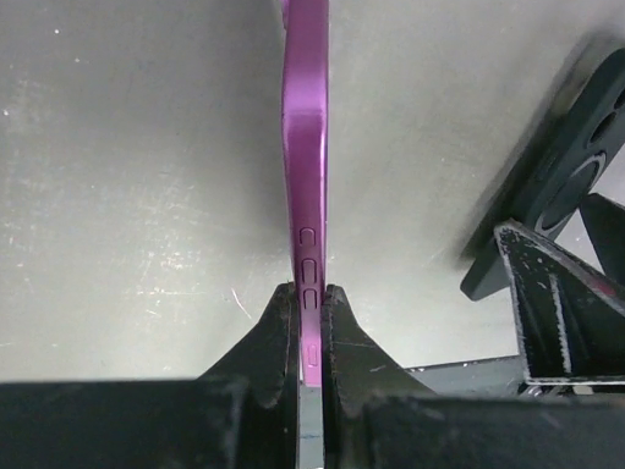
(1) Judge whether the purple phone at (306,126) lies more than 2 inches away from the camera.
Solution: yes
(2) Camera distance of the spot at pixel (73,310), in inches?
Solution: 7.6 inches
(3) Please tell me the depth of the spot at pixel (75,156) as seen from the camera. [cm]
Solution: 15.3 centimetres
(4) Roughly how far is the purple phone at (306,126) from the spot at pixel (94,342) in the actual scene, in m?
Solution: 0.172 metres
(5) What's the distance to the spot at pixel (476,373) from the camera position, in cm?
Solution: 42.3 centimetres
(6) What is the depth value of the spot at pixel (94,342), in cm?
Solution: 20.9 centimetres
